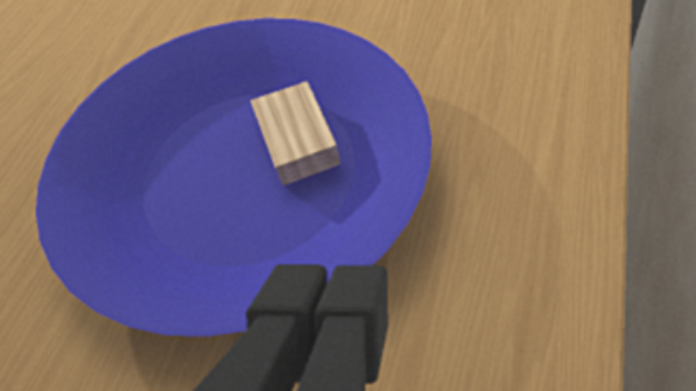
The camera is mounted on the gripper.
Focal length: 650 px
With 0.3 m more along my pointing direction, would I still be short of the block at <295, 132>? nope
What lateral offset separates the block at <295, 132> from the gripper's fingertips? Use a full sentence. The side-to-side move that centers the gripper on the block at <295, 132> is 2.3 in to the left.
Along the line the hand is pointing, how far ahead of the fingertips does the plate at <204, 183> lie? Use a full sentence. Along where the gripper points, the separation between its tips and the plate at <204, 183> is 8.1 in.
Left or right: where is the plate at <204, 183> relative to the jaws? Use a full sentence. Aligning the TCP with the plate at <204, 183> requires a shift to the left.
